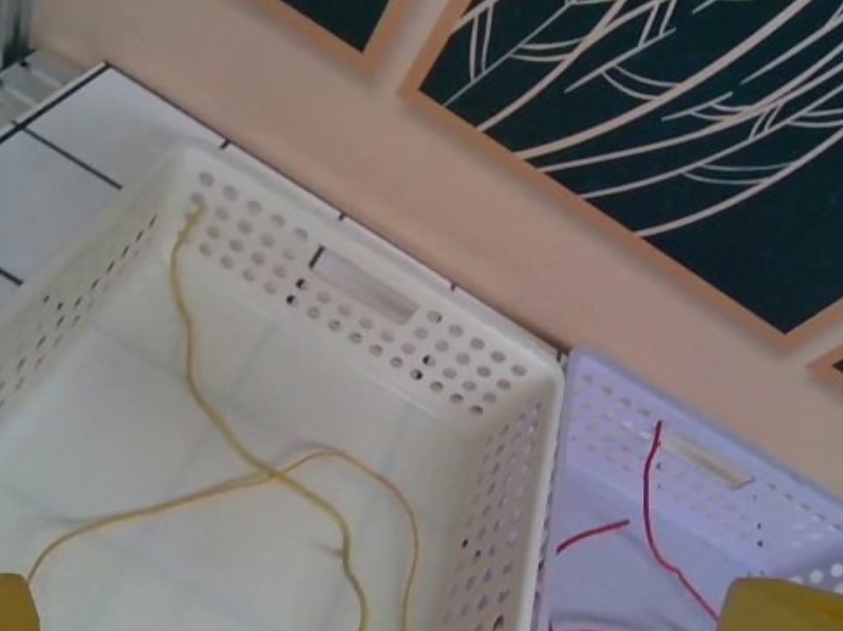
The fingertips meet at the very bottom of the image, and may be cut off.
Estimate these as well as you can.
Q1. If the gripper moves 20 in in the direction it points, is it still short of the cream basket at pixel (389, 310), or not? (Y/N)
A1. N

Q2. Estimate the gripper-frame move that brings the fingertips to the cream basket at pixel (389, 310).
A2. right: 0.4 in, then down: 3.2 in, then forward: 12.0 in

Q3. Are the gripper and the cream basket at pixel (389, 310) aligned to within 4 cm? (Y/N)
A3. N

